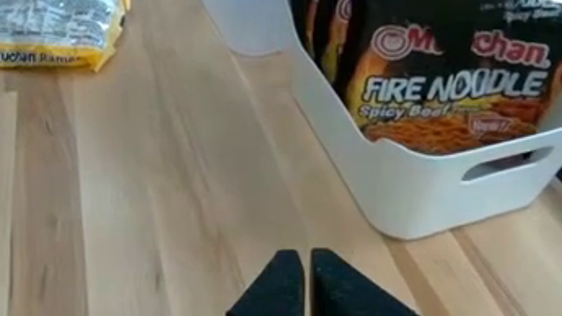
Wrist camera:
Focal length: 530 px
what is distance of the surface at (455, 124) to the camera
The distance between the lens and the surface at (455, 124) is 321mm.
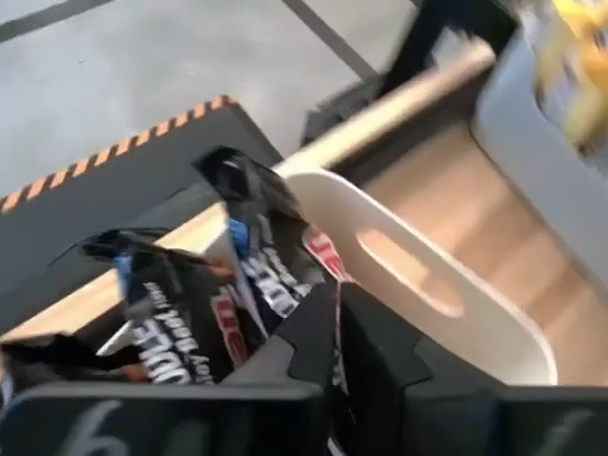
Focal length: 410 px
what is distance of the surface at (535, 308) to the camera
The distance between the lens and the surface at (535, 308) is 255mm.
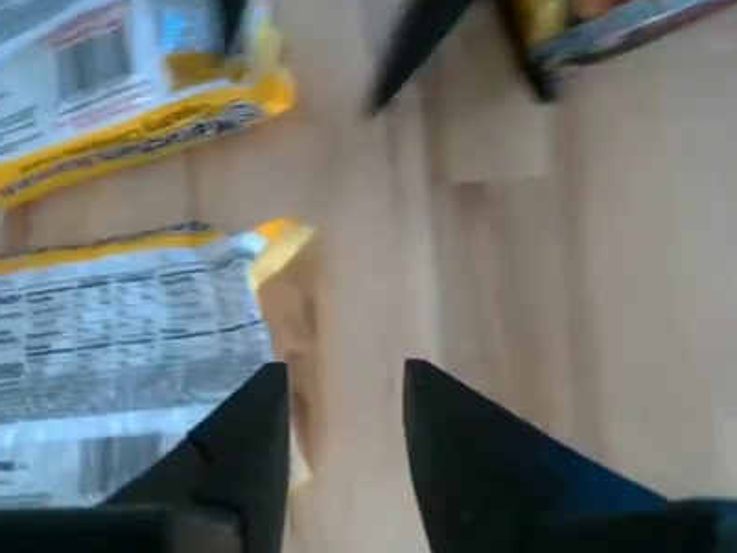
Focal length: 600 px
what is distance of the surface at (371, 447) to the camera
The distance between the lens and the surface at (371, 447) is 215mm.
